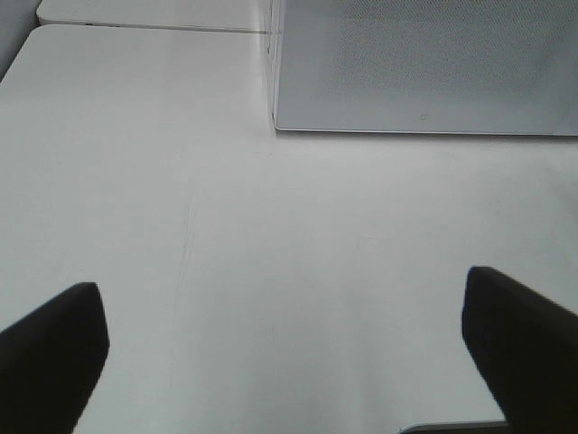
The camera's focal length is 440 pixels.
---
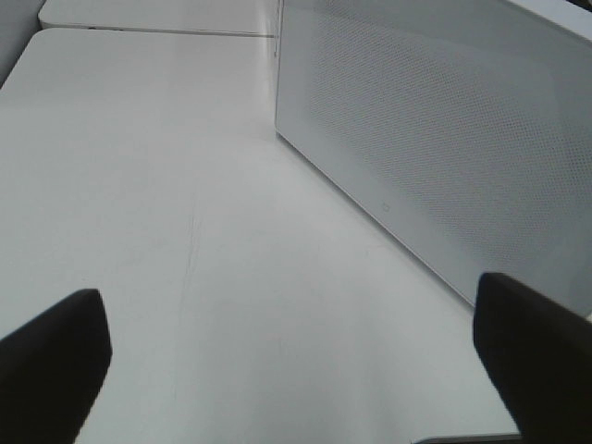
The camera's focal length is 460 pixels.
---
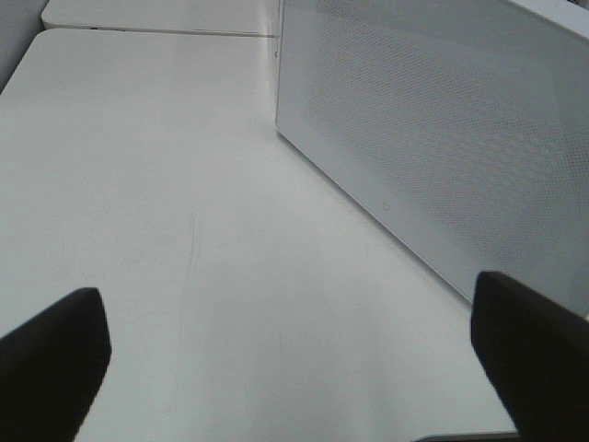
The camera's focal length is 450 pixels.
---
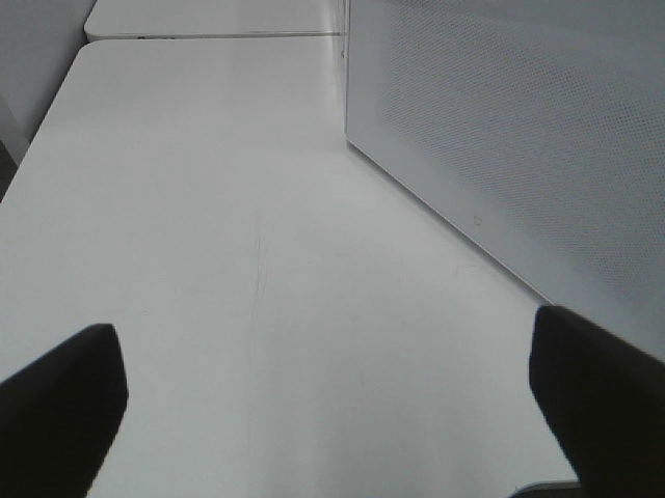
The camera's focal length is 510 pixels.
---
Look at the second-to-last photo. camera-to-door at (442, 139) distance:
0.36 m
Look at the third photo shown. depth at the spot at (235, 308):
0.42 m
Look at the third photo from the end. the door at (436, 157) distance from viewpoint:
0.38 m
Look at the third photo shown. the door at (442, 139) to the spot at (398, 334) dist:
0.18 m
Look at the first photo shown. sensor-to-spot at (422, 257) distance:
0.46 m
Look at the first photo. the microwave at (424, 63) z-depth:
0.50 m
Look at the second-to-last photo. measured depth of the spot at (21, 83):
0.61 m
